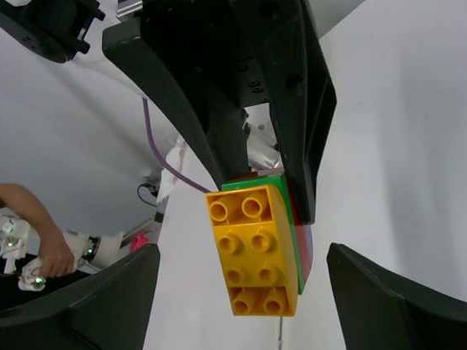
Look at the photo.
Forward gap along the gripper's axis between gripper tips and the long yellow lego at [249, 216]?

Approx. 0.7 centimetres.

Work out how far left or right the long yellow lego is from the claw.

Right by 0.3 centimetres.

